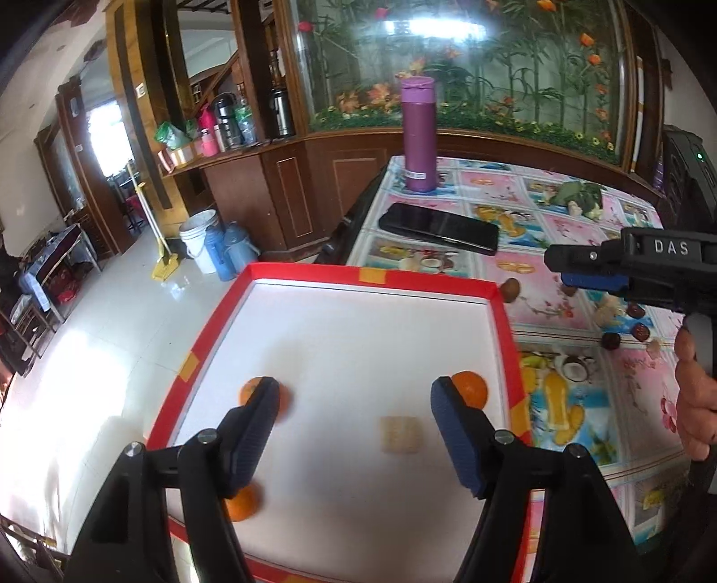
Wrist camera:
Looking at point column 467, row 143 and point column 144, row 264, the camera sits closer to point column 467, row 143.
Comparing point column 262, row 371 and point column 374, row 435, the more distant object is point column 262, row 371.
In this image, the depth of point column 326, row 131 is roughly 120 centimeters.
